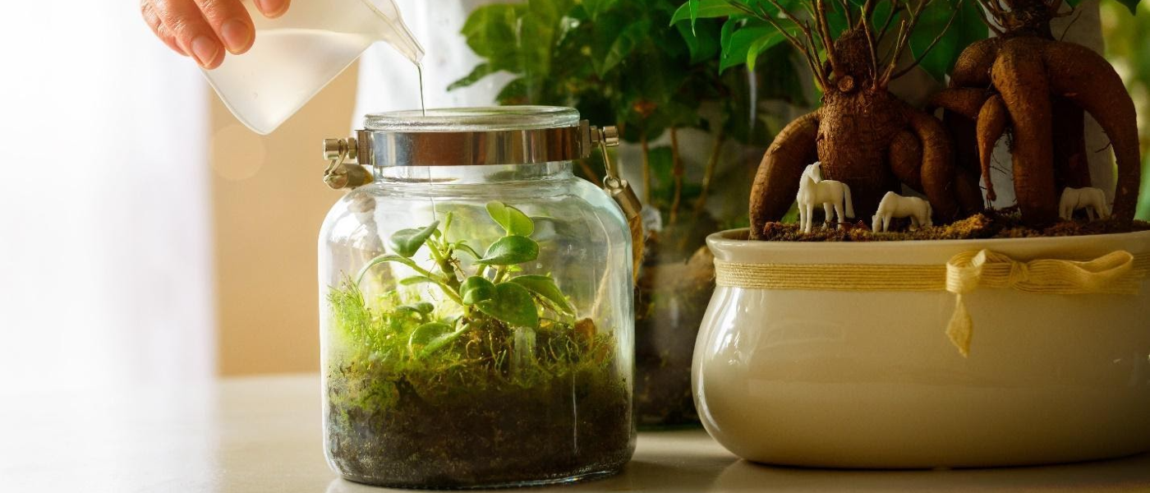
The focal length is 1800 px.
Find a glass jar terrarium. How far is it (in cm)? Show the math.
Pixel: (475, 303)
Endpoints: (462, 110), (485, 486)
Size in pixels = √((485 - 462)² + (486 - 110)²) = 377 px
True size ≈ 16.7 cm
Distance = focal length · true size / size in pixels = 1800 · 16.7 / 377 = 79.7 cm
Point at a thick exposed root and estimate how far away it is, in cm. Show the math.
Pixel: (1028, 126)
Endpoints: (1019, 39), (1040, 225)
Size in pixels = √((1040 - 1019)² + (225 - 39)²) = 187 px
True size ≈ 8.2 cm
Distance = focal length · true size / size in pixels = 1800 · 8.2 / 187 = 78.9 cm
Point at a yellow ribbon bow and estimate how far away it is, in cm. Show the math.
Pixel: (1032, 282)
Endpoints: (949, 291), (1142, 273)
Size in pixels = √((1142 - 949)² + (291 - 273)²) = 194 px
True size ≈ 8.2 cm
Distance = focal length · true size / size in pixels = 1800 · 8.2 / 194 = 76.1 cm
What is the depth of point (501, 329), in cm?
77.8
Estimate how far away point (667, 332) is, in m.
0.93
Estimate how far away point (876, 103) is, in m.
0.81
